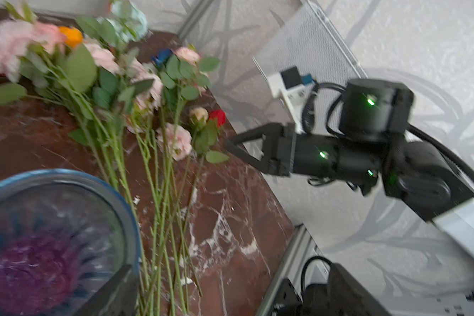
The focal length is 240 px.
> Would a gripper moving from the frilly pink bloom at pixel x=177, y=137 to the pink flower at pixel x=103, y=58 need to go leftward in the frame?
Yes
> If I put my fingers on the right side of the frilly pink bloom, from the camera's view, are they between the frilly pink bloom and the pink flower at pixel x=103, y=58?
No
